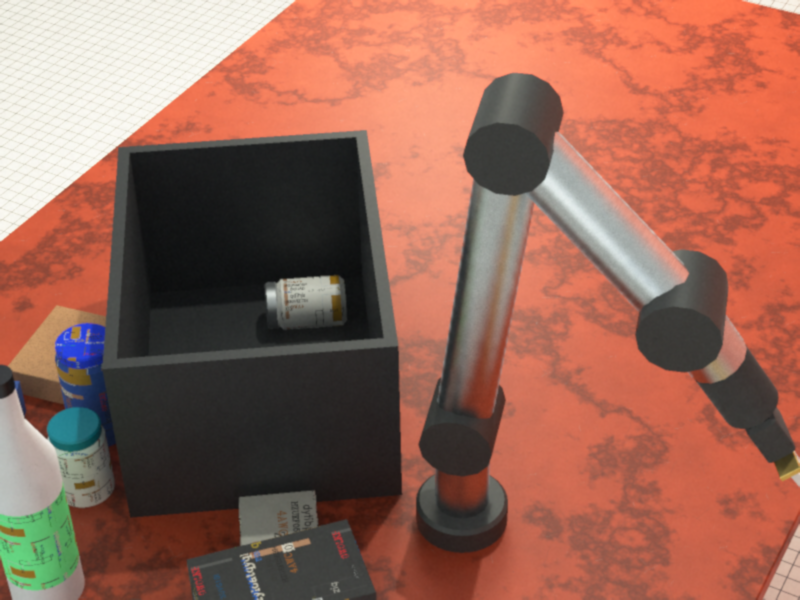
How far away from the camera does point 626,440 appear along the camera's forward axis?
5.920 feet

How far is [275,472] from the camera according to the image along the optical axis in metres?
1.703

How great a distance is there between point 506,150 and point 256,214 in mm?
671

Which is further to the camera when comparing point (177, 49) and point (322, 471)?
point (177, 49)

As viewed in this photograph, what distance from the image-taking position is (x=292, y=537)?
1.615 m

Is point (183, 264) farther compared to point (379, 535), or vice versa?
point (183, 264)

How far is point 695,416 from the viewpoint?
6.013 feet

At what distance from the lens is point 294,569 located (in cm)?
158.2

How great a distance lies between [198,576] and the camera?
1578mm

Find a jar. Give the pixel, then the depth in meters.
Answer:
(82, 456), 1.684 meters

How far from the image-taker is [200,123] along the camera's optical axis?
2.329 metres

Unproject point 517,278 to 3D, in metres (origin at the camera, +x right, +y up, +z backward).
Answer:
(0.110, 0.020, -1.472)

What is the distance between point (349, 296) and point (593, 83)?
0.619 metres

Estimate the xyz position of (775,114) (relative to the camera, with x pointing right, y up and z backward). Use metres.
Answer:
(0.554, 0.273, -2.320)

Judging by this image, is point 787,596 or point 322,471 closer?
point 322,471

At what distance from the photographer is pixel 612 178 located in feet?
7.226

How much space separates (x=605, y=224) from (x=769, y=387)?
0.783 ft

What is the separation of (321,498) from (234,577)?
188mm
